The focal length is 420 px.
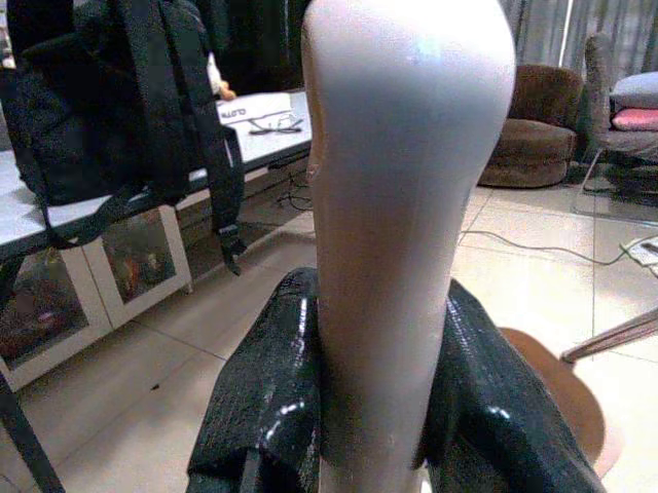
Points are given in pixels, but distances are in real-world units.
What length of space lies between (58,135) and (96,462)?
769 millimetres

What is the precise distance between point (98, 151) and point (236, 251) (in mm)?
232

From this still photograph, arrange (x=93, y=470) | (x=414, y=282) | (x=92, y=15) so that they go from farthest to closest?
(x=93, y=470) > (x=92, y=15) > (x=414, y=282)

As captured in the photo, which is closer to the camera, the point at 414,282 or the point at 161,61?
the point at 414,282

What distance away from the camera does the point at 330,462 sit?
7.6 centimetres

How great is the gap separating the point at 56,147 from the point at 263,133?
48.9 cm

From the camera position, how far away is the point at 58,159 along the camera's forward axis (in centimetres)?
53.9

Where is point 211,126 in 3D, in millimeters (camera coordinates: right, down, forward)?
(-159, -159, 555)

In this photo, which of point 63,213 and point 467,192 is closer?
point 467,192

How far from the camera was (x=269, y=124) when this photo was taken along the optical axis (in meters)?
1.045

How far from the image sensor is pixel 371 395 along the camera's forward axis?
63 millimetres

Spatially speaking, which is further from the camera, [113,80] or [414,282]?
[113,80]

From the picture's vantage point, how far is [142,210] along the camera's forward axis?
0.595 meters

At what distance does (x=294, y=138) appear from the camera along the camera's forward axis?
2.931 feet

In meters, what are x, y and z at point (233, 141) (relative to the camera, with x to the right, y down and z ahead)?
(-0.163, -0.177, 0.705)

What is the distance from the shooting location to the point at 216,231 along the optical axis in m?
0.617

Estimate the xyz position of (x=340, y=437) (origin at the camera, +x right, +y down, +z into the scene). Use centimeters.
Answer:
(0.2, 3.2, 7.0)

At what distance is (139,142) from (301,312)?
56.2 centimetres

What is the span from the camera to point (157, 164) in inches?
21.09

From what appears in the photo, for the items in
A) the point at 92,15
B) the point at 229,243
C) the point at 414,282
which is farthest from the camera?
the point at 229,243

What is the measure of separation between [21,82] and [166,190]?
21.0 centimetres

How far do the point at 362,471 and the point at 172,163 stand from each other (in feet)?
1.763

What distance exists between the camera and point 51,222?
523 mm
